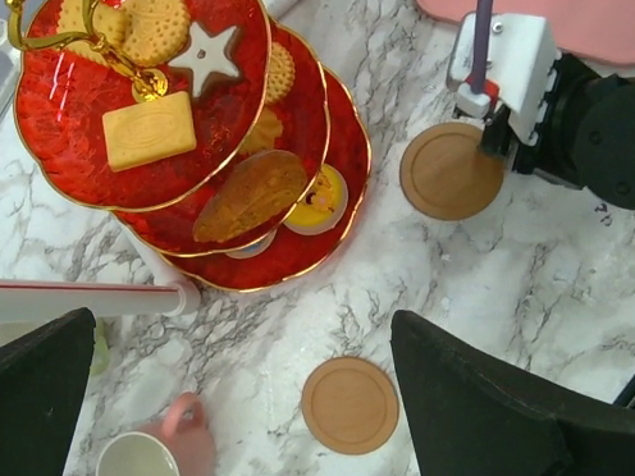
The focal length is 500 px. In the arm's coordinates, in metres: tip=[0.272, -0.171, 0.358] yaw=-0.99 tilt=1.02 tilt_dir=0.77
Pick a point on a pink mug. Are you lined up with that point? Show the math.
Pink mug: pixel (154, 468)
Where the gripper would land, going straight down: (366, 319)
Error right in the image: about -0.206 m
Error up in the image: about -0.147 m
Image right, in the arm's axes = (cos(yaw), sin(yaw)) = (cos(-0.99), sin(-0.99)) = (0.549, -0.836)
Image up, in the arm's axes = (-sin(yaw), cos(yaw)) = (0.836, 0.549)
Move = error right * image right + error up * image up = -0.206 * (0.549, -0.836) + (-0.147) * (0.836, 0.549) = (-0.236, 0.092) m
Target = tip + move = (0.272, -0.171) + (-0.236, 0.092) = (0.036, -0.079) m
Length of the move = sqrt((-0.236)^2 + 0.092^2) = 0.253 m
Lined up (within 0.02 m)? 0.253 >= 0.02, so no
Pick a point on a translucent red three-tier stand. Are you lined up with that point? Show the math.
Translucent red three-tier stand: pixel (62, 99)
Where the gripper would land, going straight down: (366, 319)
Error right in the image: about -0.159 m
Error up in the image: about 0.138 m
Image right, in the arm's axes = (cos(yaw), sin(yaw)) = (cos(-0.99), sin(-0.99)) = (0.549, -0.836)
Image up, in the arm's axes = (-sin(yaw), cos(yaw)) = (0.836, 0.549)
Move = error right * image right + error up * image up = -0.159 * (0.549, -0.836) + 0.138 * (0.836, 0.549) = (0.028, 0.209) m
Target = tip + move = (0.272, -0.171) + (0.028, 0.209) = (0.300, 0.038) m
Length of the move = sqrt(0.028^2 + 0.209^2) = 0.211 m
Lined up (within 0.02 m)? 0.211 >= 0.02, so no
